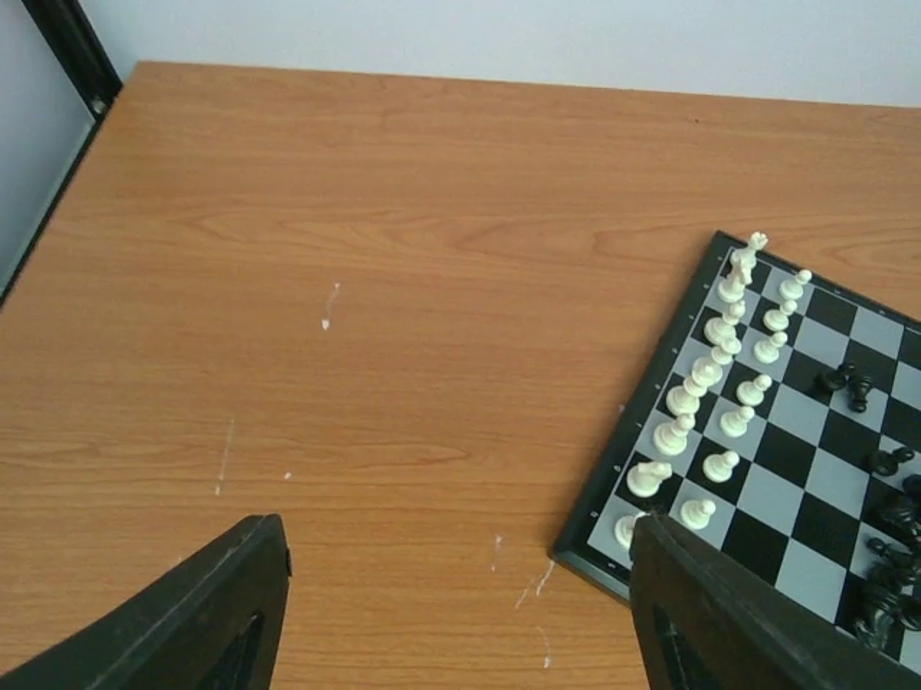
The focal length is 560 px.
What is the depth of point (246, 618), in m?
0.079
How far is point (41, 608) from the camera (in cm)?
28.9
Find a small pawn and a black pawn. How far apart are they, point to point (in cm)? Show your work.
Small pawn: pixel (734, 423), depth ≈ 34.0 cm
Black pawn: pixel (861, 384), depth ≈ 35.2 cm
Gap across the image ≈ 9.0 cm
Depth gap = 35.2 - 34.0 = 1.2 cm
Straight-line distance = sqrt(gap across the image^2 + depth gap^2) = sqrt(9.0^2 + 1.2^2) = 9.1 cm
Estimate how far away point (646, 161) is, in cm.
48.8
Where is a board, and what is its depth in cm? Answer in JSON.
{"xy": [795, 516], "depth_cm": 31.6}
